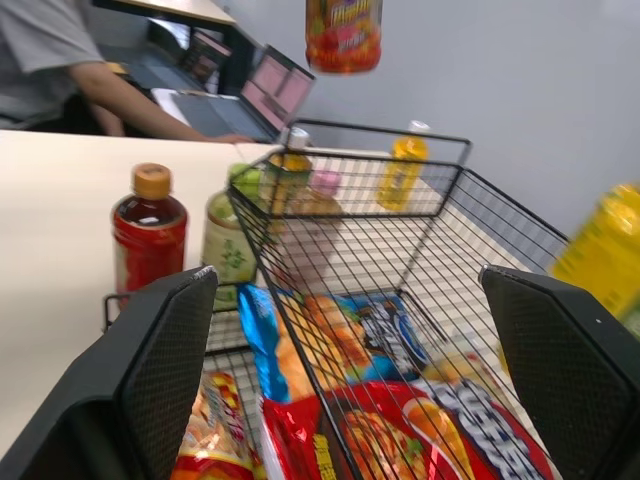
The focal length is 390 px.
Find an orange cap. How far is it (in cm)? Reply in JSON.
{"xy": [152, 177], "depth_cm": 29.8}
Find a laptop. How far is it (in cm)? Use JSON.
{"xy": [278, 85], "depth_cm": 119.5}
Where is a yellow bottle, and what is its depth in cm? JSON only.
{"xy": [394, 189], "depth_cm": 69.1}
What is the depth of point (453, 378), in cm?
27.6
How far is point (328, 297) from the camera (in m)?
0.334
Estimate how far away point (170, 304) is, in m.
0.073
